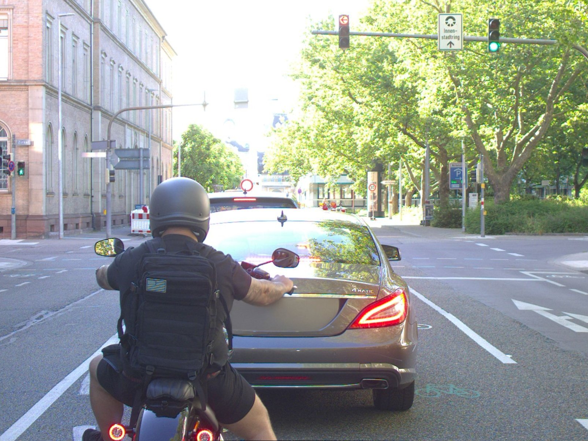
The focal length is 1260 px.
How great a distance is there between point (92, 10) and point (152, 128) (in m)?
20.9

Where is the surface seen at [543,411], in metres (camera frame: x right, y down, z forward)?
(1.82, 1.39, 9.20)

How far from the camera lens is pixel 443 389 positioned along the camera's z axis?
1024cm

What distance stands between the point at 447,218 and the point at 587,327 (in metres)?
56.1

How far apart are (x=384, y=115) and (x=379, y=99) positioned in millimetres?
1146

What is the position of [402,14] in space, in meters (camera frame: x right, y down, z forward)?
(4.51, -8.51, 52.39)

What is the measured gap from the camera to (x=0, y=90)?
48254 millimetres

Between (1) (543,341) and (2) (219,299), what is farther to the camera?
(1) (543,341)

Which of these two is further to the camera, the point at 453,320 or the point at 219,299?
the point at 453,320

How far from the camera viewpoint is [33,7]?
4820 centimetres

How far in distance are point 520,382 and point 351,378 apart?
3.20 metres

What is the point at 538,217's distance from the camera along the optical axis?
53.8 meters

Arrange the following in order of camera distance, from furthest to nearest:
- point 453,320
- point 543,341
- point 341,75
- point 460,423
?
point 341,75 > point 453,320 > point 543,341 > point 460,423

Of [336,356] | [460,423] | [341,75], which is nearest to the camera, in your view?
[336,356]

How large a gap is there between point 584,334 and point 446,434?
270 inches

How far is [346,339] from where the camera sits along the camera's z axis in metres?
7.95

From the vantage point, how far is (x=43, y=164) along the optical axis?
4828 cm

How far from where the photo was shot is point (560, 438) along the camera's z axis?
8.15 metres

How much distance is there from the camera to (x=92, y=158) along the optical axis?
57439 mm

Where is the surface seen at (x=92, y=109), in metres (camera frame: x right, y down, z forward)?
(-9.18, -5.01, 57.36)

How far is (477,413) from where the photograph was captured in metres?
9.08

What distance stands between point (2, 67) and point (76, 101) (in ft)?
17.3
